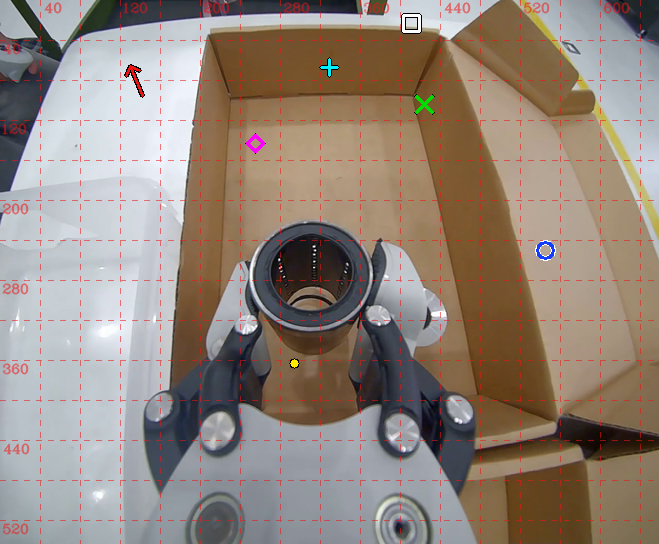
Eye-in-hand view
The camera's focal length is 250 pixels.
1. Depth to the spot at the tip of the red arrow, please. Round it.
28 centimeters
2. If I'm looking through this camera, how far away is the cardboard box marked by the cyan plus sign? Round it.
24 centimeters
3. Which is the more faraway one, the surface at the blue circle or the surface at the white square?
The surface at the white square
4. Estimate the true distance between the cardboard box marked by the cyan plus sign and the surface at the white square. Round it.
19 centimeters
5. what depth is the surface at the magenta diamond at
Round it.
25 centimeters
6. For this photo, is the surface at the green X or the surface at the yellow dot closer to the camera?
The surface at the yellow dot
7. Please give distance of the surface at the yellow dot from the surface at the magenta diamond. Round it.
21 centimeters
